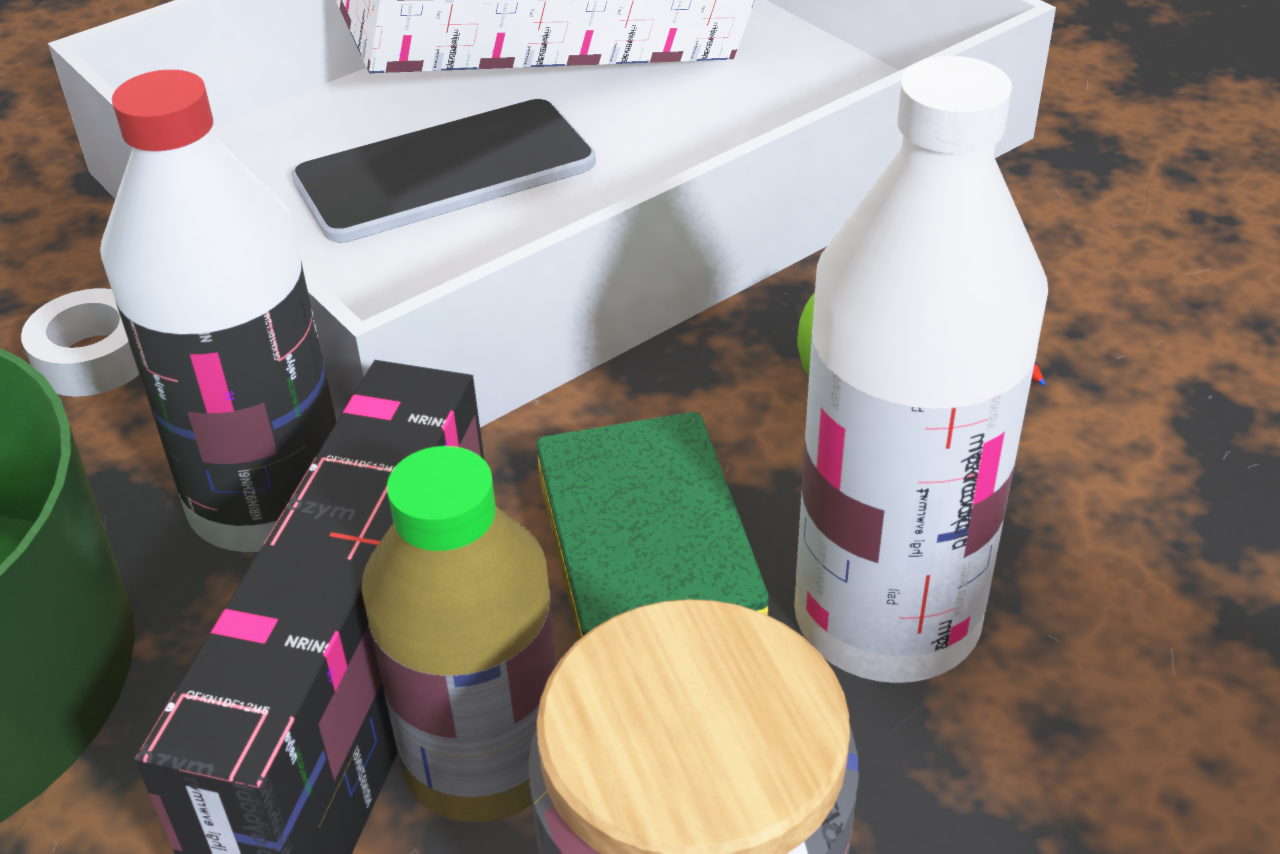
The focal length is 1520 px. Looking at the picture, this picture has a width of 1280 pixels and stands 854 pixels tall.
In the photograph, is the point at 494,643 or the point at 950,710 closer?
the point at 494,643

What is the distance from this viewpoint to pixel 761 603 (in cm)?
54.1

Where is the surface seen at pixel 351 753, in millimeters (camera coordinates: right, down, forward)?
(-91, 104, 481)

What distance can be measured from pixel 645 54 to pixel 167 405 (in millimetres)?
388

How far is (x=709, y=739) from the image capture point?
1.282ft

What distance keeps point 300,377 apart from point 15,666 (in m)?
0.142

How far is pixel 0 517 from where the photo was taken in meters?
0.609

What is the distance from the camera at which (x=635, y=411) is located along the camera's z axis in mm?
652

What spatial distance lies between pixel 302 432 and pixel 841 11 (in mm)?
452

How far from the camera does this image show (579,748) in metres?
0.390

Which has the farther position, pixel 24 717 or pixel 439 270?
pixel 439 270

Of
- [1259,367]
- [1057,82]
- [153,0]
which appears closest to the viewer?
[1259,367]

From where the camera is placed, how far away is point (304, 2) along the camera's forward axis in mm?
823

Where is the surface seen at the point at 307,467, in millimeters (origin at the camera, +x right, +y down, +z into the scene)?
(-128, 16, 583)

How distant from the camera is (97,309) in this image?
2.264ft

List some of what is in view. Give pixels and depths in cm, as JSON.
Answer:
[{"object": "box", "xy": [303, 648], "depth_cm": 45.0}, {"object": "bottle", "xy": [459, 636], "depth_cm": 44.2}]

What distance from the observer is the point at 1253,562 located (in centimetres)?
58.0

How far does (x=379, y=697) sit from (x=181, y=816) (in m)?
0.079
